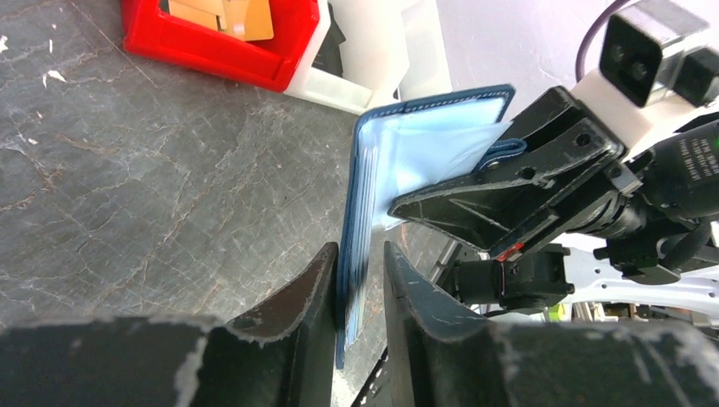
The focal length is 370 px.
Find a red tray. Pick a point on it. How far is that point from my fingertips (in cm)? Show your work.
Where the fingertips would meet: at (360, 250), depth: about 14.9 cm
Red tray: at (258, 63), depth: about 27.7 cm
Forward = object depth - fingertip depth = 27.7 - 14.9 = 12.8 cm
Right of the fingertips: about -7.9 cm
Down from the fingertips: about -12.6 cm
Straight-line distance = sqrt(forward^2 + right^2 + down^2) = sqrt(12.8^2 + (-7.9)^2 + (-12.6)^2) = 19.6 cm
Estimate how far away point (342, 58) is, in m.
0.41
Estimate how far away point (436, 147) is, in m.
0.18
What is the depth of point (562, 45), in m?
0.60
